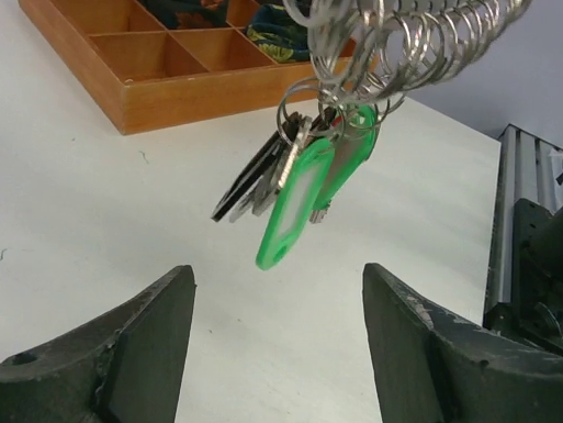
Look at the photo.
the point at (58,224) z-depth: 11.4 inches.
the point at (262,304) z-depth: 11.4 inches.
the point at (321,334) z-depth: 11.2 inches.
camera-to-point at (416,331) distance: 3.5 inches.
nearest to cam (the point at (271,293)|the point at (214,96)): The point at (271,293).
the point at (416,331) / the point at (214,96) distance: 14.2 inches.
